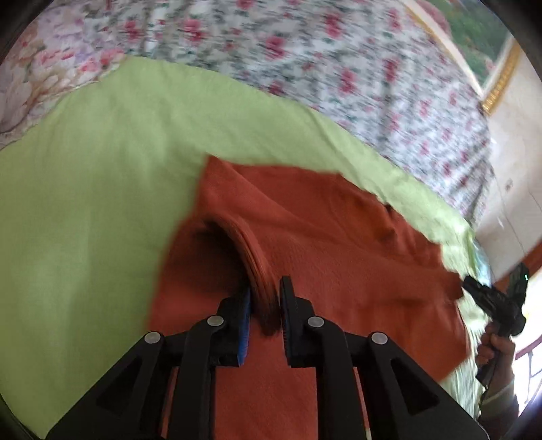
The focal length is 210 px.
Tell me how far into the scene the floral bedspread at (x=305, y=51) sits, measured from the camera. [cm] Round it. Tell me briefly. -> 26 cm, roughly.
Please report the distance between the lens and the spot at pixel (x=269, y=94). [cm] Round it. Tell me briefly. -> It's roughly 33 cm from the lens.
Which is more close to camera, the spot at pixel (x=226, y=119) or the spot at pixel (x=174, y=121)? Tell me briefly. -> Looks like the spot at pixel (x=174, y=121).
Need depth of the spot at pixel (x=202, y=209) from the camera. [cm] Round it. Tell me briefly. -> 17 cm from the camera.
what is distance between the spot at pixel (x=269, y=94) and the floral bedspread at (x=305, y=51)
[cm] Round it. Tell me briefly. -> I'd say 11 cm.
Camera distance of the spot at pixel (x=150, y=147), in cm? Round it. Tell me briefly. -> The spot at pixel (x=150, y=147) sits about 18 cm away.
